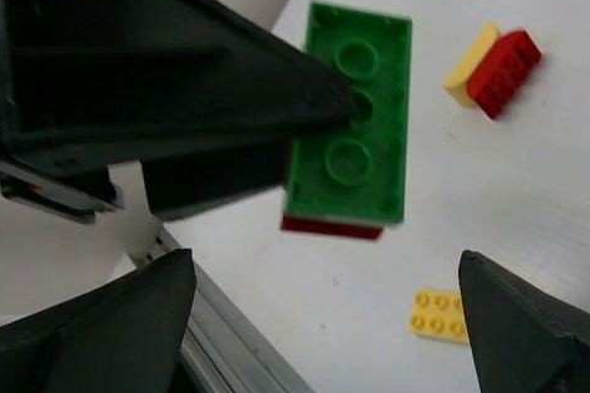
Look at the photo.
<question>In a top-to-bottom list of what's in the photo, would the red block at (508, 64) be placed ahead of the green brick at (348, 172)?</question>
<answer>Yes</answer>
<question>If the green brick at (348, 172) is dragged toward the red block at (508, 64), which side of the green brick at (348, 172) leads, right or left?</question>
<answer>Right</answer>
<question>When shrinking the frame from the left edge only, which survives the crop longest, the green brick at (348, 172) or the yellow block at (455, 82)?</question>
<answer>The yellow block</answer>
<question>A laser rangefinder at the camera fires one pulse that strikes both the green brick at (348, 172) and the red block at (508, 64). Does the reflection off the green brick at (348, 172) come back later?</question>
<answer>No</answer>
